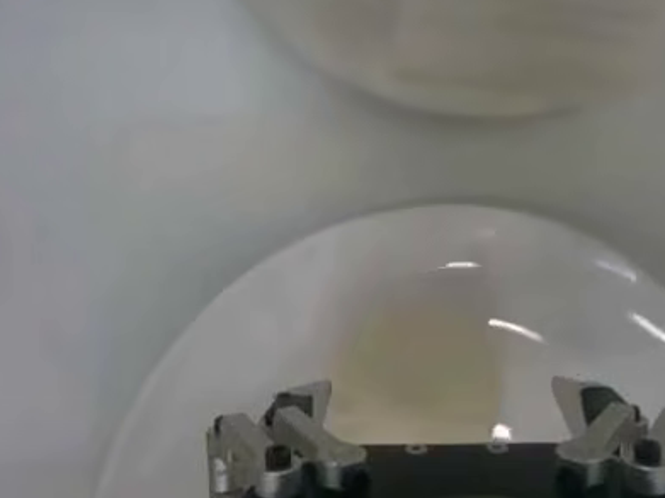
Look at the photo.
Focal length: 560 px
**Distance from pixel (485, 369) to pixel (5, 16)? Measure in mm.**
~288 millimetres

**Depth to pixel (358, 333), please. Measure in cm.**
Pixel (358, 333) sits about 26 centimetres away.

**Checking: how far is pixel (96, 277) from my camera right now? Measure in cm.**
Pixel (96, 277) sits about 28 centimetres away.

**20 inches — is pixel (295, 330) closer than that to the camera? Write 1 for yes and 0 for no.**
1

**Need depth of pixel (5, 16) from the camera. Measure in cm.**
It's 30 centimetres away.

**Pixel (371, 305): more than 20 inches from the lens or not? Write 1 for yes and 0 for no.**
0

